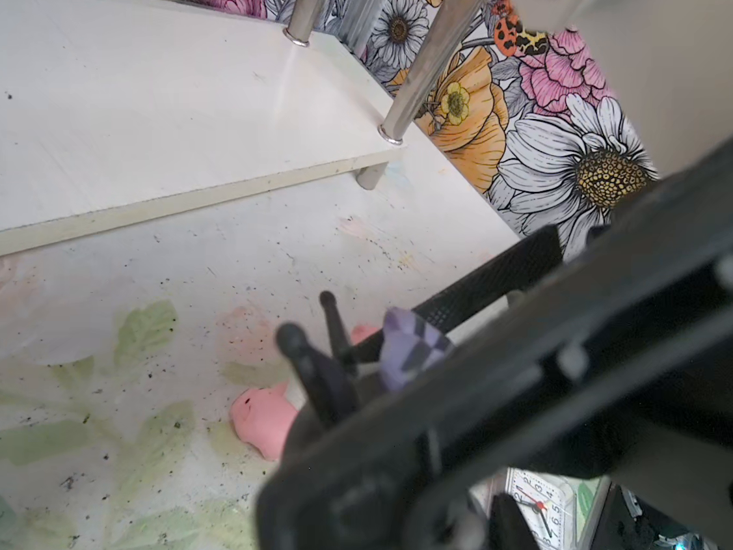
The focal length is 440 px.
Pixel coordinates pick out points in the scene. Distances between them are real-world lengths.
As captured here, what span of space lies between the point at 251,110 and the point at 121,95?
0.096 m

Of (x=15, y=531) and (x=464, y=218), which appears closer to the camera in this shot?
(x=15, y=531)

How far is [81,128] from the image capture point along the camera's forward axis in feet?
0.954

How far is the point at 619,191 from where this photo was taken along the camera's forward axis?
0.614 meters

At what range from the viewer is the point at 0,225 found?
232 mm

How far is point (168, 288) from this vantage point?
0.328 m

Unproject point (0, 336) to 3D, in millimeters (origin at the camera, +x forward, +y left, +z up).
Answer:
(266, 192, -31)

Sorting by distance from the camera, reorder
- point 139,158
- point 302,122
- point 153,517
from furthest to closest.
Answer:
point 302,122
point 139,158
point 153,517

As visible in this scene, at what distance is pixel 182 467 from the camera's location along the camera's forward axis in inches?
10.27

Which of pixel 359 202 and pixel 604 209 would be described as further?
pixel 604 209

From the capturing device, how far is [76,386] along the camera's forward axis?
0.265 m

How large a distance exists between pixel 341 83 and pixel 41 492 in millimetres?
429

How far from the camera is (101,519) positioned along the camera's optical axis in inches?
9.16

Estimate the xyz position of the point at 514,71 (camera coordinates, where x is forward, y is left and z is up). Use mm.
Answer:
(675, -240, 305)

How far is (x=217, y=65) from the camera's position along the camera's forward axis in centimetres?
40.8

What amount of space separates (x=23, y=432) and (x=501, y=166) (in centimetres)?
67.9

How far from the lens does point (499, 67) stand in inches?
27.21

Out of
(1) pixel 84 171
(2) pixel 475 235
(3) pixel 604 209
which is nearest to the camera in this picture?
(1) pixel 84 171

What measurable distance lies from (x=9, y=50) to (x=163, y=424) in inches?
9.28

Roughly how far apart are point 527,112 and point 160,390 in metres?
0.632

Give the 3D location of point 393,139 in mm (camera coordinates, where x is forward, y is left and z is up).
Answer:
(478, -32, 138)

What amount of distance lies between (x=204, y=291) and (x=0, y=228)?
12.4cm

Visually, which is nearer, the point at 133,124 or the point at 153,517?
the point at 153,517
